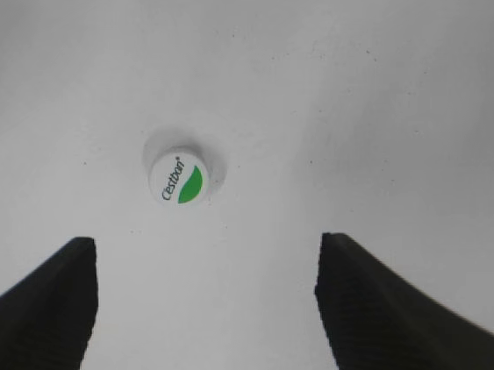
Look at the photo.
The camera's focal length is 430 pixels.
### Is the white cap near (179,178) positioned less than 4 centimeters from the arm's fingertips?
nope

